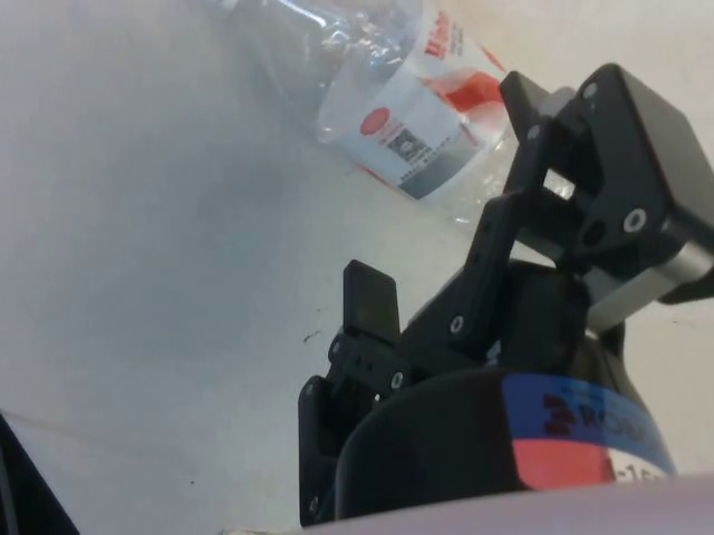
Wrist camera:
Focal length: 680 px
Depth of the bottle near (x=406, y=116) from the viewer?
24.9 cm
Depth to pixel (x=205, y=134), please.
32.7 cm
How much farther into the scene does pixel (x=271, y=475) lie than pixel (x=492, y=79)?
29.4 cm
